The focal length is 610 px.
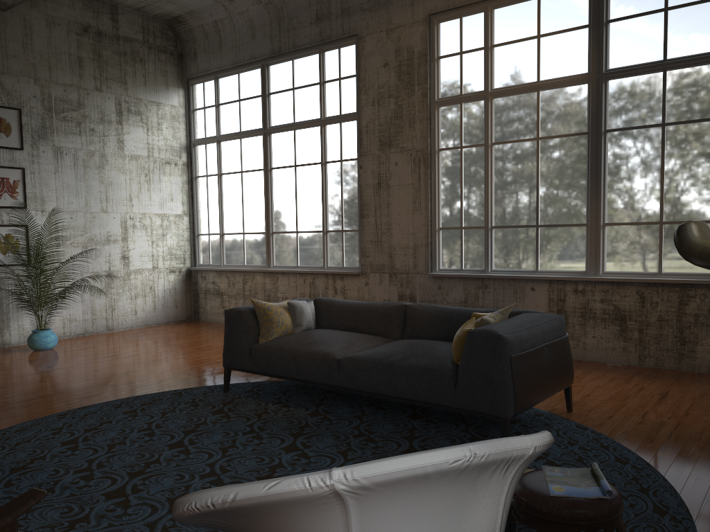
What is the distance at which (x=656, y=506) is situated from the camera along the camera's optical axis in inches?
130

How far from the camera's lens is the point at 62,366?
7.28m

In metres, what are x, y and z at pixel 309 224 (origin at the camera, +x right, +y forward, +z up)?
(-0.71, 9.57, 0.95)

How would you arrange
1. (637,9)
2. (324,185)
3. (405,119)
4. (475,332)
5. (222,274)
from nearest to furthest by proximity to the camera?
(475,332)
(637,9)
(405,119)
(324,185)
(222,274)

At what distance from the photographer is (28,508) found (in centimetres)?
213

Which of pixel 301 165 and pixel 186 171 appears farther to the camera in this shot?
pixel 186 171

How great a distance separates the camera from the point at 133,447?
14.4 ft

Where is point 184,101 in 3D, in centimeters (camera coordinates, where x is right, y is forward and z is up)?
(-306, 1100, 330)

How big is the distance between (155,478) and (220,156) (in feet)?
25.4

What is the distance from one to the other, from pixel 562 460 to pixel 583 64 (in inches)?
191

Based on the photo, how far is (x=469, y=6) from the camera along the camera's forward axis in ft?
25.3

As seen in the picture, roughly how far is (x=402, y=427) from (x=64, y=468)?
238cm

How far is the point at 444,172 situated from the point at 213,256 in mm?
4801

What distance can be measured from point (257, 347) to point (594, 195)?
4.17 metres

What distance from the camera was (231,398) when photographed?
18.6 feet

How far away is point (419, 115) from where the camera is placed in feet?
26.8

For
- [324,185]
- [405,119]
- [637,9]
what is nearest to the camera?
[637,9]

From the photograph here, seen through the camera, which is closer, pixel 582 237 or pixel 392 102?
pixel 582 237

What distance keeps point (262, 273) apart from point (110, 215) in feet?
8.55

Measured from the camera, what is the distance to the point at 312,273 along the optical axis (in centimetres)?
951

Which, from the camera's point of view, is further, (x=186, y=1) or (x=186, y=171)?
(x=186, y=171)

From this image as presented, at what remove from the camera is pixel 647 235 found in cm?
668

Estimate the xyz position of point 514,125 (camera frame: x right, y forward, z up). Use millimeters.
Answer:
(1945, 7480, 1959)
